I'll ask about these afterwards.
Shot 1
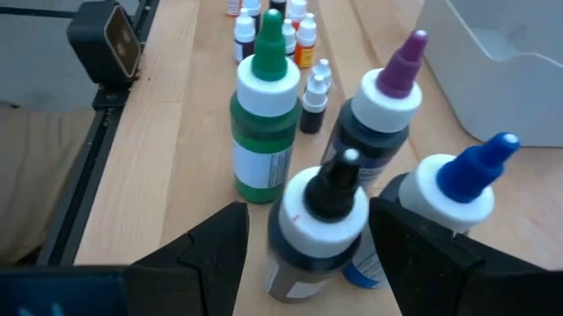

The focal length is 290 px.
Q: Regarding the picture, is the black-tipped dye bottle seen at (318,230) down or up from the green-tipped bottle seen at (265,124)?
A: down
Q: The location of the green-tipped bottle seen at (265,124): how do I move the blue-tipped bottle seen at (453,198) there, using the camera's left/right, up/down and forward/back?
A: left: 6.3 cm, up: 2.8 cm and forward: 3.5 cm
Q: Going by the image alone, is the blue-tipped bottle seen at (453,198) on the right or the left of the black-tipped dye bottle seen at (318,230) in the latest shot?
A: right
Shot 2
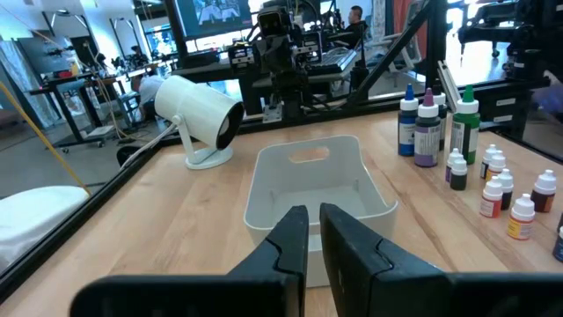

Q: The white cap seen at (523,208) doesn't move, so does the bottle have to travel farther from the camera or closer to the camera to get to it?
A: closer
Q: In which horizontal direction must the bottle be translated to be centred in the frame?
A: left
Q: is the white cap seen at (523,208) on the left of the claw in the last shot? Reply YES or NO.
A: NO
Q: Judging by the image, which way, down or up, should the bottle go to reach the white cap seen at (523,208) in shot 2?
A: down
